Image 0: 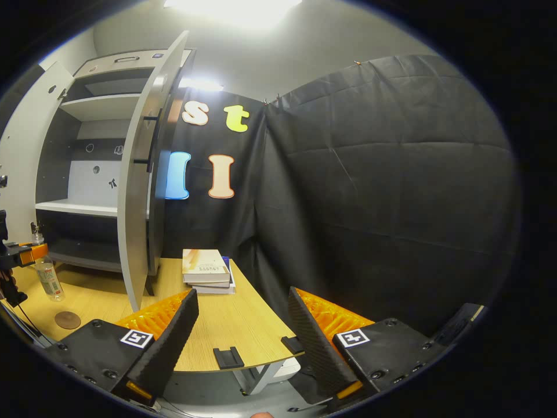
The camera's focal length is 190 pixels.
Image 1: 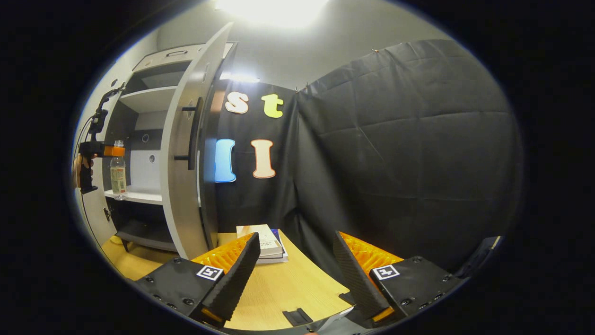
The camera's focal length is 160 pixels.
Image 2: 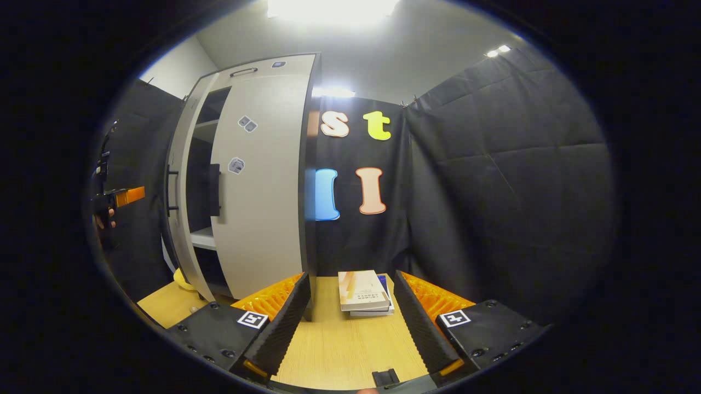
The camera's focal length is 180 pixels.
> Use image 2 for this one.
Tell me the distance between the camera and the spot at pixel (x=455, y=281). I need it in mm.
700
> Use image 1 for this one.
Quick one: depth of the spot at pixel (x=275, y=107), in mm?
1199
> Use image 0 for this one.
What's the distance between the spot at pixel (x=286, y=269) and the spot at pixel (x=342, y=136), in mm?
829
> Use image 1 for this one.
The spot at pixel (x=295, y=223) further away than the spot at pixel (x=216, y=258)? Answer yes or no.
Yes.
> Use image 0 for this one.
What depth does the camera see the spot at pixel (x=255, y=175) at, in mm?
1239
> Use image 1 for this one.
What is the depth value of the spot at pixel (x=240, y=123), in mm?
1009
